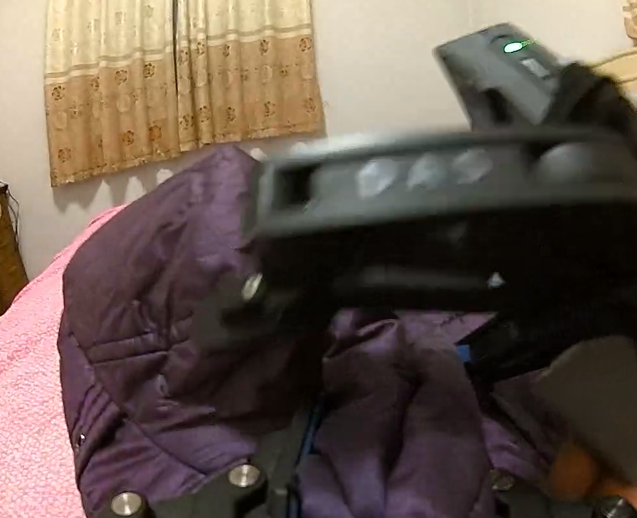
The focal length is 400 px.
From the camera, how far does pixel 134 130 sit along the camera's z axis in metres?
1.74

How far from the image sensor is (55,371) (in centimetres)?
31.6

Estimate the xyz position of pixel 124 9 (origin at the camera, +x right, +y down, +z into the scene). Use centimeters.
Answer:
(-99.8, -124.7, 151.0)

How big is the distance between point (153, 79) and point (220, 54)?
0.34 meters

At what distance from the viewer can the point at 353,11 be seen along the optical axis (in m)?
1.82

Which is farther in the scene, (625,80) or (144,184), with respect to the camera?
(144,184)

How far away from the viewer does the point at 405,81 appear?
2010 mm

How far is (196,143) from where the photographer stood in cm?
183.9

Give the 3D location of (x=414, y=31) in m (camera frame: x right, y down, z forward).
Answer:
(0.482, -1.286, 1.912)

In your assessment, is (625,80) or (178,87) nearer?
(625,80)

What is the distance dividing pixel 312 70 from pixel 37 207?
160.6 cm

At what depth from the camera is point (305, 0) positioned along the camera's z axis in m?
1.72

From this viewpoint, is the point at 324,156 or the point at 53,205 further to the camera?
the point at 53,205

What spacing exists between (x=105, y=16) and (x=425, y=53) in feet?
5.65

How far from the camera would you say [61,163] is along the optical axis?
65.87 inches

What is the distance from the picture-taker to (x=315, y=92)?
6.263ft

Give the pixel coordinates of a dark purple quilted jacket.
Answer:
(158, 329)

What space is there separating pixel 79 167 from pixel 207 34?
2.923 feet
